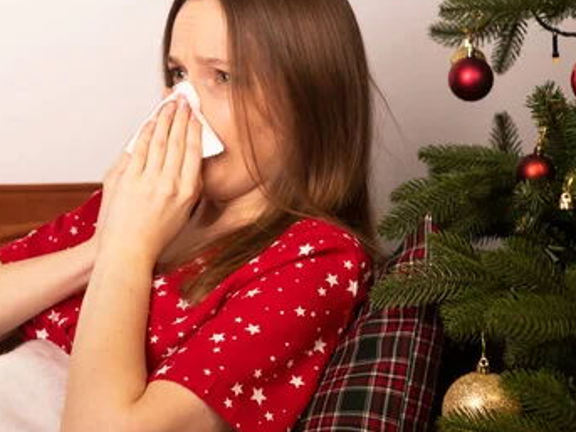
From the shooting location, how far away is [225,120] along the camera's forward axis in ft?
4.69

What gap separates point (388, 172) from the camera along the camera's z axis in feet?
8.03

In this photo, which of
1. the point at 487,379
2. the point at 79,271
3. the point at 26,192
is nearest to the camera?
the point at 487,379

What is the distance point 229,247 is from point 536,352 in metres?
0.44

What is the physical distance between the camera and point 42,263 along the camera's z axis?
57.8 inches

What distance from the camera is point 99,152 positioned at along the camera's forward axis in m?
2.20

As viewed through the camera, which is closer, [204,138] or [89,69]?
[204,138]

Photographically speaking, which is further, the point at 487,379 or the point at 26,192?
the point at 26,192

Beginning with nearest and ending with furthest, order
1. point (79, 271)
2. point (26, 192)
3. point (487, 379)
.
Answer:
1. point (487, 379)
2. point (79, 271)
3. point (26, 192)

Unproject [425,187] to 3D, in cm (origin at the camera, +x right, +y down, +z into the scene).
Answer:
(20, -4, 149)

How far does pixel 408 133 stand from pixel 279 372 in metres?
1.27

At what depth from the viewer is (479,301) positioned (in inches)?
47.1

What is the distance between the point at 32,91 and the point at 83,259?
0.79 metres

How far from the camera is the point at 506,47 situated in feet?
4.91

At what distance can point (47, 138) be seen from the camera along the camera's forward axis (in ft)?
7.07

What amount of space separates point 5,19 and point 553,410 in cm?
142

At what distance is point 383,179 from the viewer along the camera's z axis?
246 centimetres

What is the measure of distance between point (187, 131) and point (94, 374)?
14.9 inches

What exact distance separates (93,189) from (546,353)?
105cm

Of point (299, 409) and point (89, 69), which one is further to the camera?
point (89, 69)

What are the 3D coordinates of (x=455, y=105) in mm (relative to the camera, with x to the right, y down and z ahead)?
(397, -263, 2468)

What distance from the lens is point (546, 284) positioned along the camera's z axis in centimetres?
120

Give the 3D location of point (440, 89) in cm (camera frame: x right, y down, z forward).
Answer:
(36, -30, 243)
